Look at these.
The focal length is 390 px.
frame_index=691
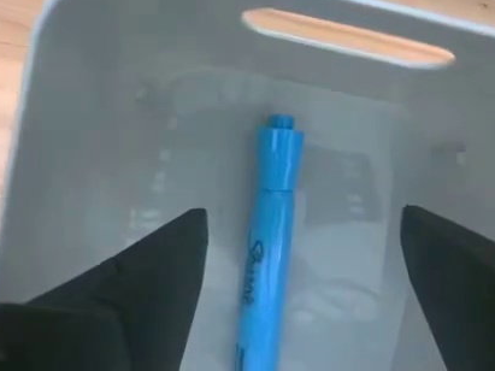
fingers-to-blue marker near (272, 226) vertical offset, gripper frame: 0.020 metres down.
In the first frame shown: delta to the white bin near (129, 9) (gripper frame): 0.043 metres to the left / 0.056 metres up / 0.001 metres forward.
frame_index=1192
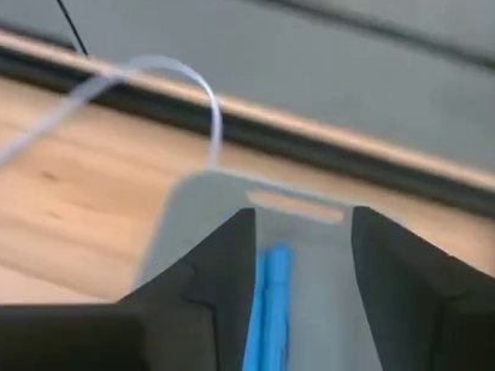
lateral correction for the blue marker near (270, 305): Left.
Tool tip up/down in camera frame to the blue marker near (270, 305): Down.
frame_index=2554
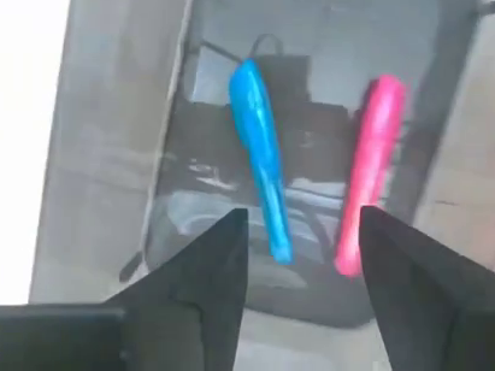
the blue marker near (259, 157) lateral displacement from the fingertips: 0.015 metres to the left.
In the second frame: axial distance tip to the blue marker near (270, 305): 0.100 metres.
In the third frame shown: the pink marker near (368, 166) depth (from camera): 0.169 metres.
